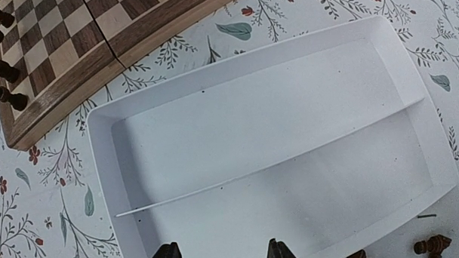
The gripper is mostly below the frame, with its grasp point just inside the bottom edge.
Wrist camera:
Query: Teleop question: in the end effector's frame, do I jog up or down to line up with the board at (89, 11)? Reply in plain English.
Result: It's up in the gripper's frame.
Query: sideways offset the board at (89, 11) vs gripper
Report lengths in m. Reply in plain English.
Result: Roughly 0.128m left.
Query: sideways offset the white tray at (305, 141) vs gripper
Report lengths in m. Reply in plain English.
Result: Roughly 0.068m right.
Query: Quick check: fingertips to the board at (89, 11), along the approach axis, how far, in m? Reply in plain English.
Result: Still 0.181m.
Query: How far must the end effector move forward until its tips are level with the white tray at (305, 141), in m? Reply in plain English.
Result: The white tray at (305, 141): 0.108m.
